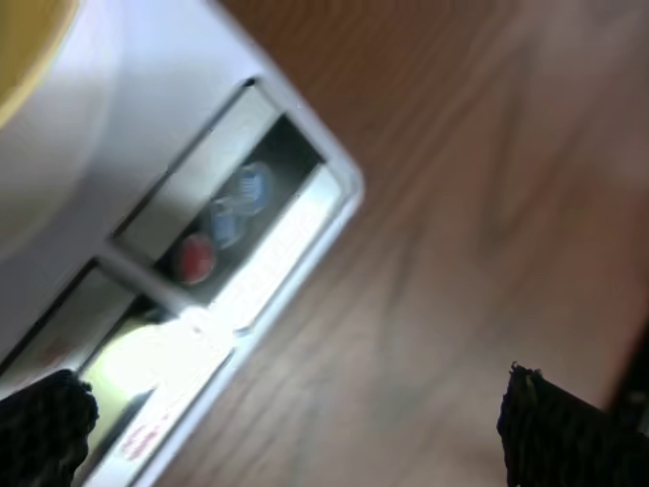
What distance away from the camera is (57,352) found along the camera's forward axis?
117 mm

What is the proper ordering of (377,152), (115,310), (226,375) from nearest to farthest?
(115,310)
(226,375)
(377,152)

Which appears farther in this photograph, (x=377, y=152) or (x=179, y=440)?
(x=377, y=152)

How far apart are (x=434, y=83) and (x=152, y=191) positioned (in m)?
0.136

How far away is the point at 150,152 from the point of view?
4.87 inches

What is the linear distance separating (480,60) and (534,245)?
10.1cm

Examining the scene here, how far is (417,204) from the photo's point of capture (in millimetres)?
200

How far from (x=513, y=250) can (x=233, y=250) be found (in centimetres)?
15.7

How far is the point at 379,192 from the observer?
0.622 ft

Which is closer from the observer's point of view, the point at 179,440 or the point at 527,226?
the point at 179,440

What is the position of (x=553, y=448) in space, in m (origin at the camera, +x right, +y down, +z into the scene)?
(0.042, 0.038, 0.083)

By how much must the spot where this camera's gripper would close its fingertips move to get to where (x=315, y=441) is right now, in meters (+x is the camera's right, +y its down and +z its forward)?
(0.002, 0.050, 0.089)

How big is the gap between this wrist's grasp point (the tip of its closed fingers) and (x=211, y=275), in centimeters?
5.9

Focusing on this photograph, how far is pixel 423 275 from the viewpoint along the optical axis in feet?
0.674

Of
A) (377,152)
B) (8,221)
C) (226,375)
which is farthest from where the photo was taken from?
(377,152)

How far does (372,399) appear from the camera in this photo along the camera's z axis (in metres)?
0.197

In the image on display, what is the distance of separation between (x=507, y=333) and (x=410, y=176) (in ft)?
0.343

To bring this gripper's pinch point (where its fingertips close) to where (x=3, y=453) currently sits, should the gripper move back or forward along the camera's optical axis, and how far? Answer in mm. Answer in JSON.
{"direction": "back", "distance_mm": 27}

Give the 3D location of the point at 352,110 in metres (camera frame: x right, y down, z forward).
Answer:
(0.011, -0.054, 0.180)

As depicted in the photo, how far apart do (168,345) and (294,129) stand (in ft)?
0.266

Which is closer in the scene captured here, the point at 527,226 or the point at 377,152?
the point at 377,152

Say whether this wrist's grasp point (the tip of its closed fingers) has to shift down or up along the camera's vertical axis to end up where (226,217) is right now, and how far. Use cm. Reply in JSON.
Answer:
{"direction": "up", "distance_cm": 4.2}

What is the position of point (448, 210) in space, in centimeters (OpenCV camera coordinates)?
(5.8, -1.6, 20.9)

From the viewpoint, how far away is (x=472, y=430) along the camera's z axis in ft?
0.756

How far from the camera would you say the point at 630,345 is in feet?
0.967

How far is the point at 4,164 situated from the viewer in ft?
0.326

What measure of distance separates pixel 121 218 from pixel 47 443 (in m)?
0.061
